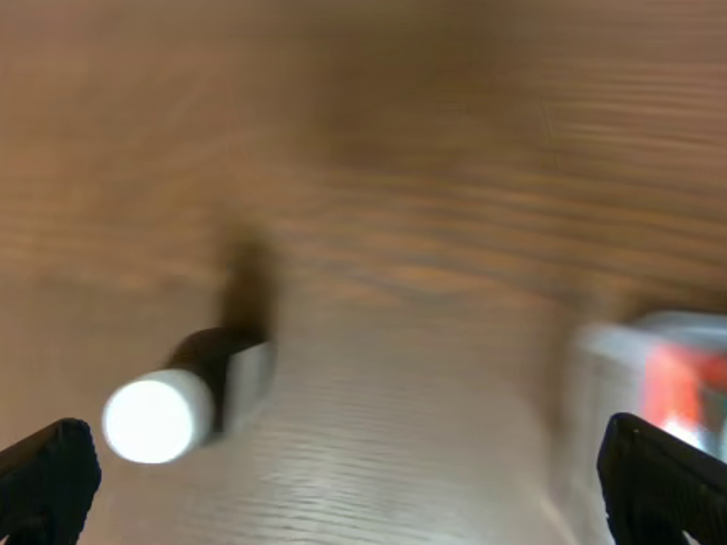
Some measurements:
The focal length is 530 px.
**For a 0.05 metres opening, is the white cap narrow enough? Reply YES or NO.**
YES

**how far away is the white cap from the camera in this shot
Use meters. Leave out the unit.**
0.181

